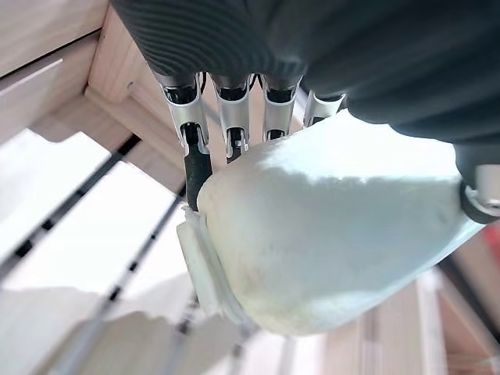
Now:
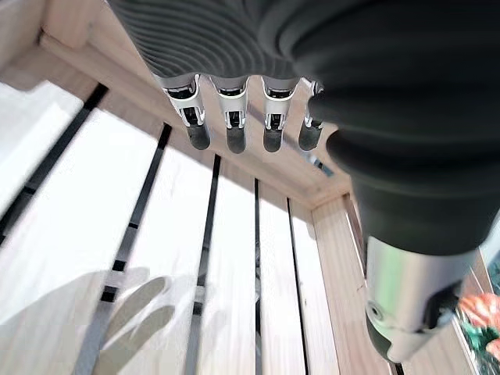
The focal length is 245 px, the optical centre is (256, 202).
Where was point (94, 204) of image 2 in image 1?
[87, 261]
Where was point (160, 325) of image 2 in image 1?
out of view
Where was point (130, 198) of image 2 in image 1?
[127, 256]
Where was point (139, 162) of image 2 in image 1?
[149, 216]
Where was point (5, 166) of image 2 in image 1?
[14, 216]
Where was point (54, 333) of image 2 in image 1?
out of view
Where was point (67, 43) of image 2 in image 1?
[107, 100]
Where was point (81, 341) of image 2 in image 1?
out of view
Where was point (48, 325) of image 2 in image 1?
out of view
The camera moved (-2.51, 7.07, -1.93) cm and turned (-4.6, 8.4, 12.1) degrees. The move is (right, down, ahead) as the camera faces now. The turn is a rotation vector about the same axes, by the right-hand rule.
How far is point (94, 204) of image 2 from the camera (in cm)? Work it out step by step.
Same point in image 1: (87, 261)
Lens distortion: small
Without the rotation = (87, 261) rotated by (4.6, -8.4, -12.1) degrees = (49, 287)
Disparity in y = 287 - 204 = 83 px
Pixels from centre = 287 - 202 = 85 px
Depth = (focal length * move down - pixels from centre * move ahead) / disparity = (245 * 7.07 - 85 * (-1.93)) / 83 = (1732.15 - (-164.05)) / 83 = 1896.2 / 83 = 22.8 cm
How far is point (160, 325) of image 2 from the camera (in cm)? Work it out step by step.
Same point in image 1: out of view, so can't triangulate
Estimated depth: about 21.8 cm
